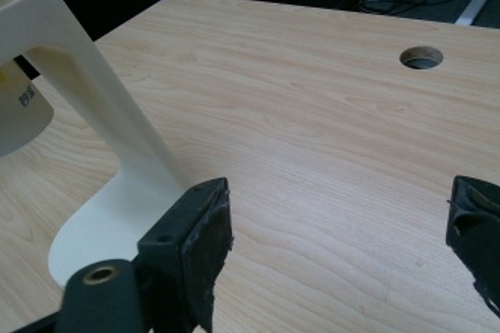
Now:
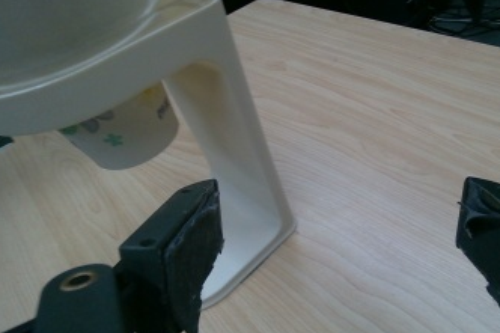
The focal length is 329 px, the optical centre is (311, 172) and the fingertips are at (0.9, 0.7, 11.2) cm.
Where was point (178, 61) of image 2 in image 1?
[14, 45]
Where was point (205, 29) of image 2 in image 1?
[42, 14]
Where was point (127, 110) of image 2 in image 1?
out of view
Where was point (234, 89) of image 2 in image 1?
[96, 71]
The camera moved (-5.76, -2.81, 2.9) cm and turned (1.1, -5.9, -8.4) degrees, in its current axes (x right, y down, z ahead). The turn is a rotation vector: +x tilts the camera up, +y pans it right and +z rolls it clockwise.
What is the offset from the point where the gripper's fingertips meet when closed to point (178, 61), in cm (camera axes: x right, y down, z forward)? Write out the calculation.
Match in image 1: (14, 45)
Lens distortion: small
Without the rotation = (14, 45) rotated by (-1.1, 5.9, 8.4) degrees = (91, 26)
Disparity in x = 91 - 178 = -87 px
Pixels from centre = 91 - 311 = -220 px
Depth = (focal length * move right - pixels from centre * move ahead) / disparity = (329 * (-5.76) - (-220) * 2.9) / (-87) = (-1895.04 - (-638)) / (-87) = -1257.04 / (-87) = 14.4 cm
Right of the camera = (x - centre x) * depth / focal length = (178 - 311) * 14.4 / 329 = -5.8 cm
Down from the camera = (y - centre y) * depth / focal length = (61 - 172) * 14.4 / 329 = -4.9 cm
Offset = (right, down, depth) - fingertips = (-5.8, -4.9, 14.4) - (0.9, 0.7, 11.2) = (-6.7, -5.6, 3.2) cm
Between the fingers? no
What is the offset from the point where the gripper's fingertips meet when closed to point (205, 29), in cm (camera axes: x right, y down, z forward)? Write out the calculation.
Match in image 1: (42, 14)
Lens distortion: small
Without the rotation = (42, 14) rotated by (-1.1, 5.9, 8.4) degrees = (119, 0)
Disparity in x = 119 - 205 = -86 px
Pixels from centre = 119 - 311 = -192 px
Depth = (focal length * move right - pixels from centre * move ahead) / disparity = (329 * (-5.76) - (-192) * 2.9) / (-86) = (-1895.04 - (-556.8)) / (-86) = -1338.24 / (-86) = 15.6 cm
Right of the camera = (x - centre x) * depth / focal length = (205 - 311) * 15.6 / 329 = -5.0 cm
Down from the camera = (y - centre y) * depth / focal length = (29 - 172) * 15.6 / 329 = -6.8 cm
Offset = (right, down, depth) - fingertips = (-5.0, -6.8, 15.6) - (0.9, 0.7, 11.2) = (-5.9, -7.5, 4.4) cm
Between the fingers? no
